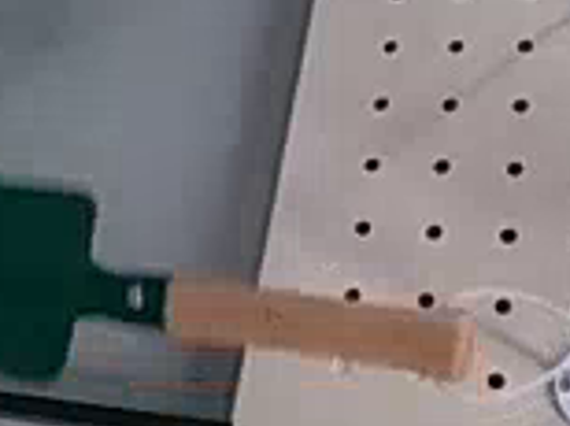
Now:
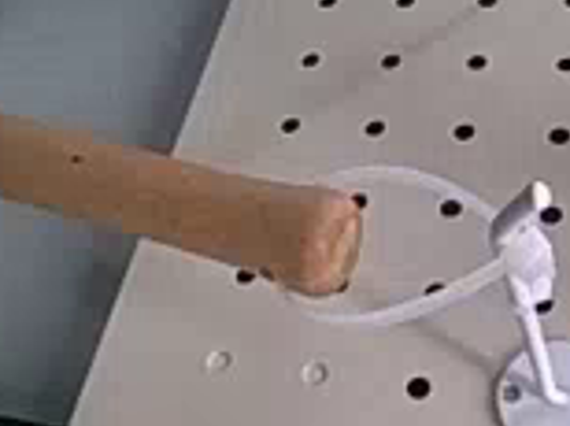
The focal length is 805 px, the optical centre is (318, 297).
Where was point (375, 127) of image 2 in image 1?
[442, 166]
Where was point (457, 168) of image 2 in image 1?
[512, 202]
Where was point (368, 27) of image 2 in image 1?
[427, 72]
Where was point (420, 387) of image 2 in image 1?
[497, 380]
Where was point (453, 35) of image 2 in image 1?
[499, 79]
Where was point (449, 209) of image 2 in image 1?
[507, 235]
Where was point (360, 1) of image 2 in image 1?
[418, 47]
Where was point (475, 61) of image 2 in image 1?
[519, 104]
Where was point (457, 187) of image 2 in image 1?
[512, 217]
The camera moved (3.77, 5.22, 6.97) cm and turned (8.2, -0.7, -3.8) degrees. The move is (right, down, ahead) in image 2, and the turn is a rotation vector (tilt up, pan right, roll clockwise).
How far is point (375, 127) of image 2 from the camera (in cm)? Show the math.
Match in image 1: (442, 166)
Lens distortion: small
Corrected for the turn = (442, 166) rotated by (-8.2, 0.7, 3.8) degrees = (455, 291)
Shift in y = 291 - 127 = 164 px
Pixels from centre = 291 - 297 = -6 px
Depth = (focal length * move down - pixels from centre * move ahead) / shift = (805 * 5.22 - (-6) * 6.97) / 164 = (4202.1 - (-41.82)) / 164 = 4243.92 / 164 = 25.9 cm
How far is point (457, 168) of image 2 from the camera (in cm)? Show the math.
Match in image 1: (512, 202)
Lens distortion: small
Corrected for the turn = (512, 202) rotated by (-8.2, 0.7, 3.8) degrees = (523, 331)
Shift in y = 331 - 168 = 163 px
Pixels from centre = 331 - 297 = 34 px
Depth = (focal length * move down - pixels from centre * move ahead) / shift = (805 * 5.22 - 34 * 6.97) / 163 = (4202.1 - 236.98) / 163 = 3965.12 / 163 = 24.3 cm
